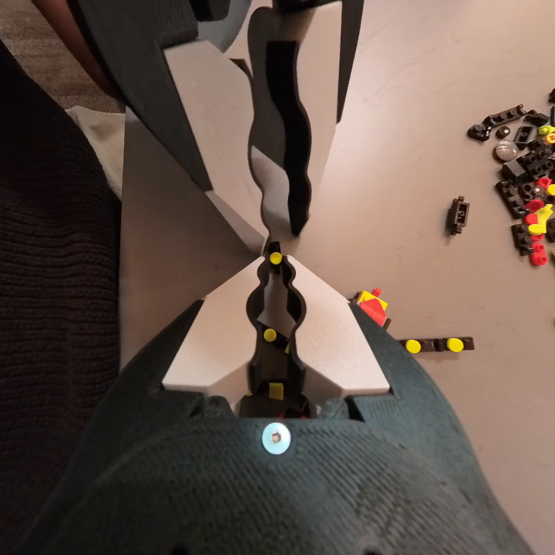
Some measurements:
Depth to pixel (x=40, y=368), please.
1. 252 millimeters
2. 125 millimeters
2
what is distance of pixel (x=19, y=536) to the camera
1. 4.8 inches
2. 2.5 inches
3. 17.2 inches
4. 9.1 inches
1
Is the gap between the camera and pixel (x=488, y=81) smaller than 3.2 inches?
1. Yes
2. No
2
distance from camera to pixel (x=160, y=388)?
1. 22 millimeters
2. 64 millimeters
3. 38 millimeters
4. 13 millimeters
2
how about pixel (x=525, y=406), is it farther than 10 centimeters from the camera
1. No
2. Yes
2
